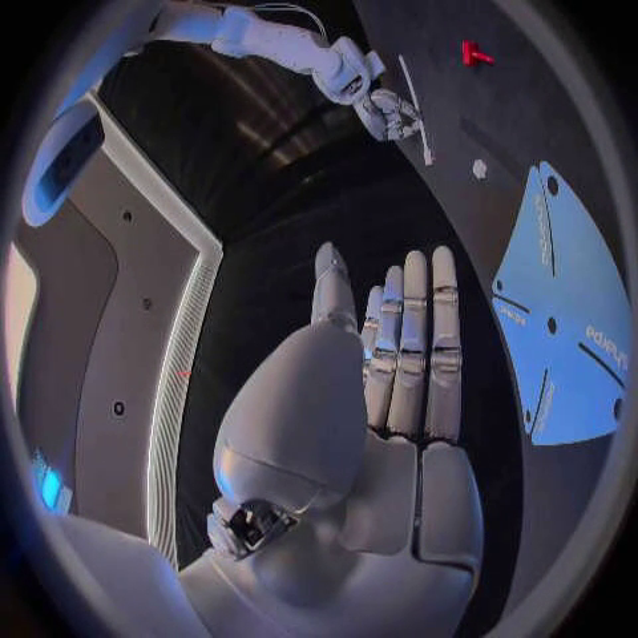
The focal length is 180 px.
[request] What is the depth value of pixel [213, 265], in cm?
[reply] 131.2 centimeters
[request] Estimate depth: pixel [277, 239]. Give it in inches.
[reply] 42.1 inches
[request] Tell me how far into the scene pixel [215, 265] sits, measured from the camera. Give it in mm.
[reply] 1331 millimeters
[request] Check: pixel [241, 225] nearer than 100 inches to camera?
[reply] yep
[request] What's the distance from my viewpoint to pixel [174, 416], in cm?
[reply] 93.1 centimeters
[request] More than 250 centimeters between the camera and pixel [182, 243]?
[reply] nope
